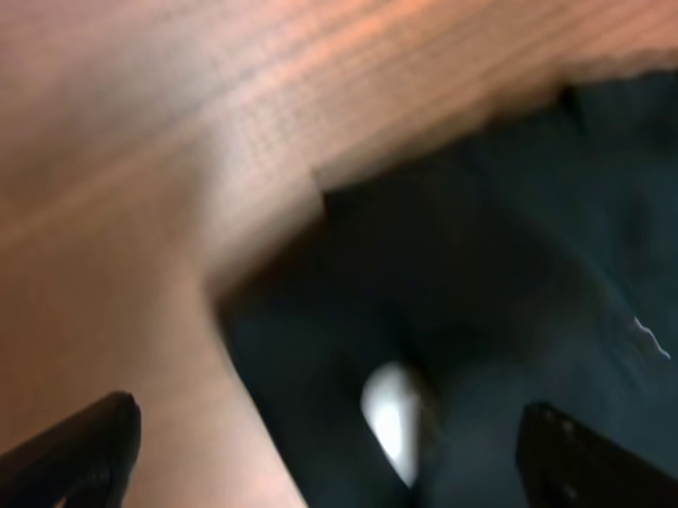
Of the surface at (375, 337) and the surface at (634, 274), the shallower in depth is the surface at (375, 337).
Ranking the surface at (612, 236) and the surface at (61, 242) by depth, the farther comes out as the surface at (612, 236).
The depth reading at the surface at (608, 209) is 21.8 cm.
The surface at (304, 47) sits 16.1 cm from the camera.
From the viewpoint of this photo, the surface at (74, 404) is 15.7 cm away.
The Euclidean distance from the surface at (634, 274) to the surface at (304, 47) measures 19.7 cm.
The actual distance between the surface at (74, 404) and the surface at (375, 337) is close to 11.1 cm.
